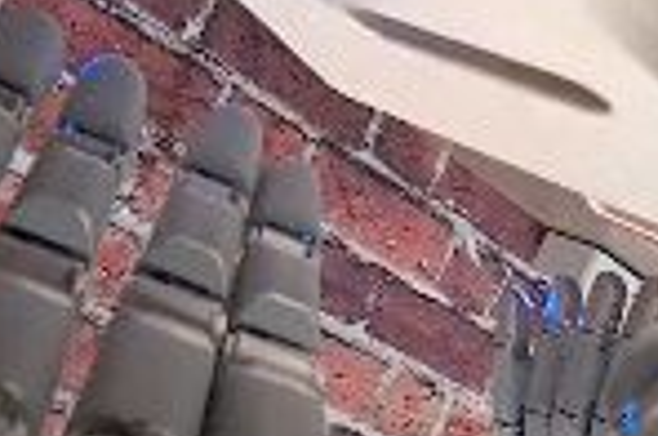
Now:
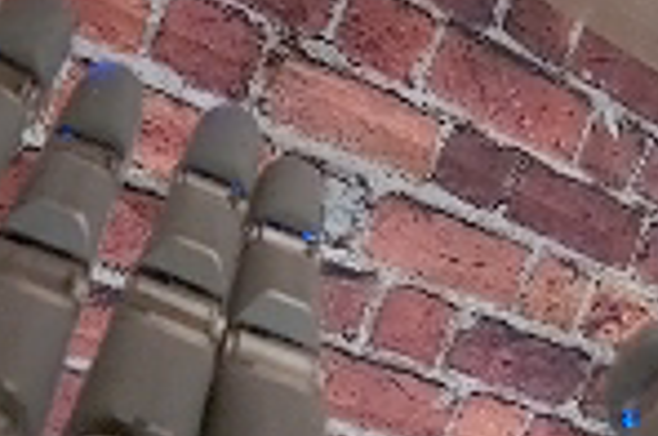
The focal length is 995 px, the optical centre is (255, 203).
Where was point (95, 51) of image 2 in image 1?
out of view
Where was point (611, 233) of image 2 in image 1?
[468, 355]
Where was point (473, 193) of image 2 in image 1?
[335, 306]
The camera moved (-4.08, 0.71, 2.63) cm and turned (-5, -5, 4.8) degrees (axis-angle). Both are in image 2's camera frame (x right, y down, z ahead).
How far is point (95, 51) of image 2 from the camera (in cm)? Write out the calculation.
Same point in image 1: out of view, so can't triangulate
Depth by eye ≈ 75.3 cm
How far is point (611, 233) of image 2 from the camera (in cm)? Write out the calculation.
Same point in image 1: (468, 355)
Lens distortion: small, but non-square pixels can throw off triangulation
Depth by eye ≈ 103.8 cm
